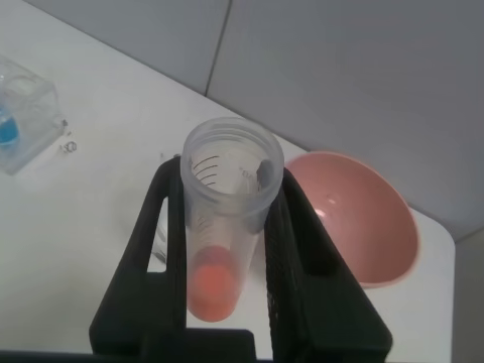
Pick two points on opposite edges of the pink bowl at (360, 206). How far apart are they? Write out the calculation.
Actual size ≈ 14.4 cm
Edges: (326, 152), (402, 277)
Size in pixels = √((402 - 326)² + (277 - 152)²) = 146 px
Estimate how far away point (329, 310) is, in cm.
7.0
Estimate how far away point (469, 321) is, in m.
0.483
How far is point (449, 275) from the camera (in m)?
0.390
